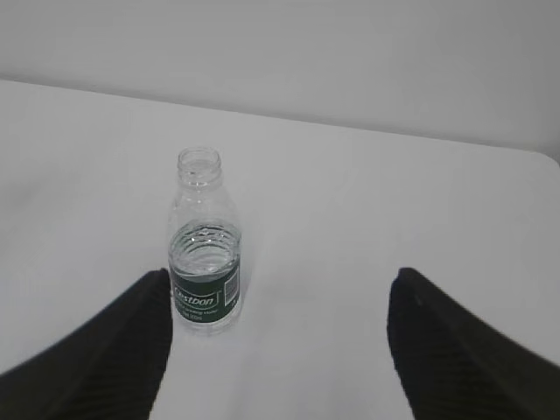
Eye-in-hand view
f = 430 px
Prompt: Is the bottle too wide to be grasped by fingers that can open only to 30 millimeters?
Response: yes

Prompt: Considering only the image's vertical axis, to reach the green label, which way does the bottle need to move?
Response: down

